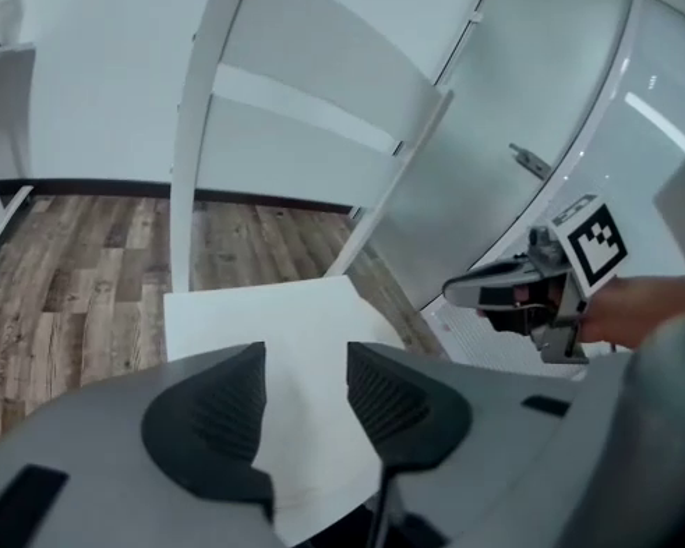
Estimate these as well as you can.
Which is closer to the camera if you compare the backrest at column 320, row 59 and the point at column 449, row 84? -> The backrest at column 320, row 59.
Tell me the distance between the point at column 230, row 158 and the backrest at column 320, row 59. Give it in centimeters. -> 15.6 cm.
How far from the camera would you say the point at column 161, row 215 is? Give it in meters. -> 0.829 m.
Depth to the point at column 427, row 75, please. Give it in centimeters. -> 100.2 cm.
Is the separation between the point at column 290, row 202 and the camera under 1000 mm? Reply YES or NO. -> NO.
